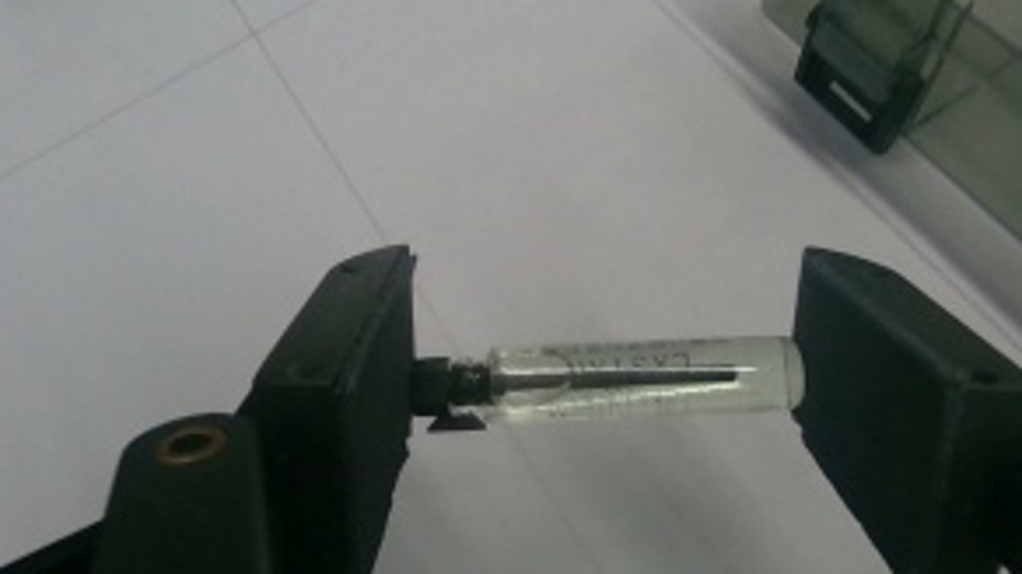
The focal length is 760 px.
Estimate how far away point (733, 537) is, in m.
0.142
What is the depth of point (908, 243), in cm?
16.2
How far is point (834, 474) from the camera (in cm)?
8.6
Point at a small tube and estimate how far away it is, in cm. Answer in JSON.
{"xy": [677, 376], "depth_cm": 8.3}
